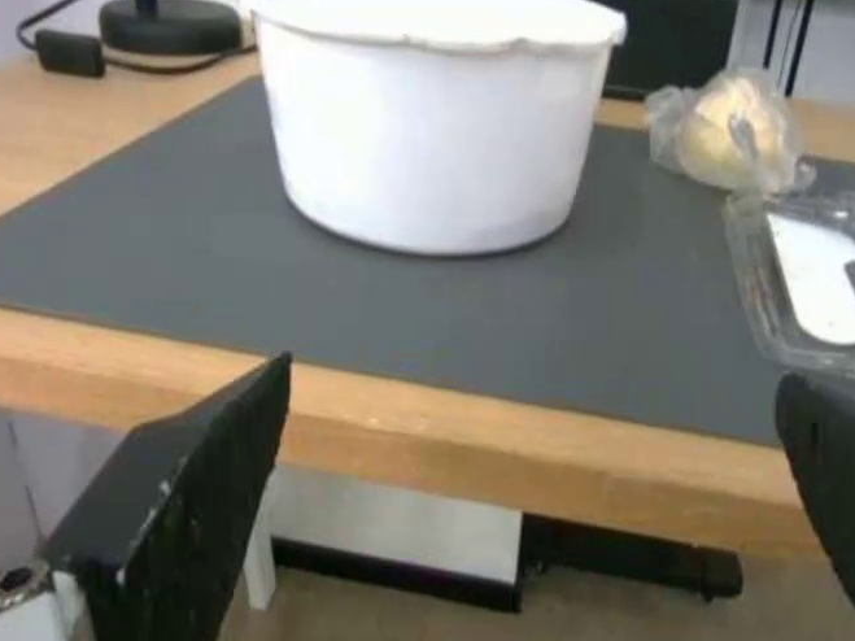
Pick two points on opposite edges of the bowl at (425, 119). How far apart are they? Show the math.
Real size ≈ 17.7 cm
Endpoints: (271, 116), (591, 123)
Apparent size = √((591 − 271)² + (123 − 116)²) = 320 px
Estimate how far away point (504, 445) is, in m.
0.243
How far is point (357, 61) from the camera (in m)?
0.292
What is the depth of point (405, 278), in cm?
32.7
